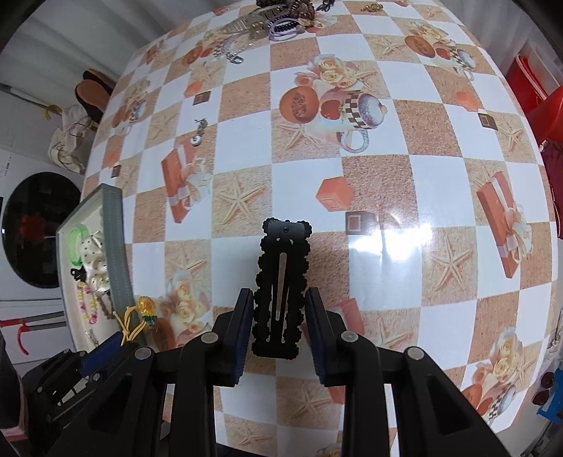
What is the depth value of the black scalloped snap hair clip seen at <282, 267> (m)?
0.122 m
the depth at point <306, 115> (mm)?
204 mm
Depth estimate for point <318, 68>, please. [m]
0.210 m
